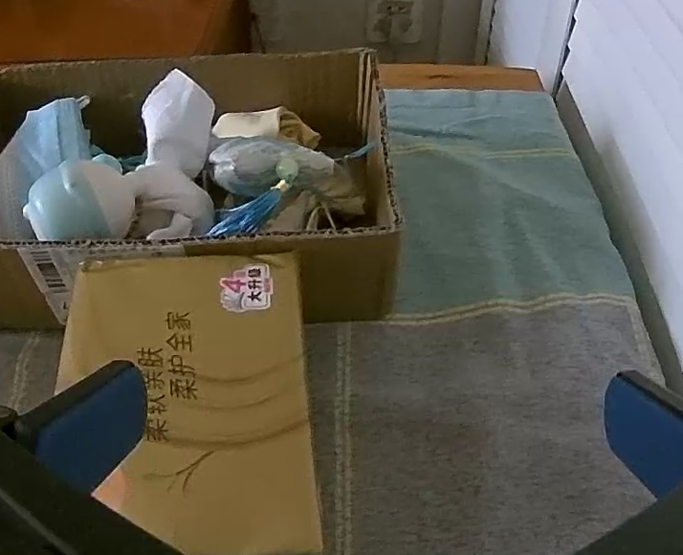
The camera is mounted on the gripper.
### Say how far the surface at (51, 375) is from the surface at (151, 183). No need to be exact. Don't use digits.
Four inches.

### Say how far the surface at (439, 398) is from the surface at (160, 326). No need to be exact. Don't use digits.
Five inches.

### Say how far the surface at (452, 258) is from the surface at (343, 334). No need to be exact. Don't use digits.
Three inches.

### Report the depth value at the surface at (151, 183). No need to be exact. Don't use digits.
Thirteen inches.

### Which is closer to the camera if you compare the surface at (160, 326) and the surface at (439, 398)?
The surface at (160, 326).

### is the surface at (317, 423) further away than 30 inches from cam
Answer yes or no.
No.

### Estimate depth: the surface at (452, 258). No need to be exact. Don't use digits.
Fourteen inches.

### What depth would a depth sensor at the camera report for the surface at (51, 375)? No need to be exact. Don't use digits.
Thirteen inches.

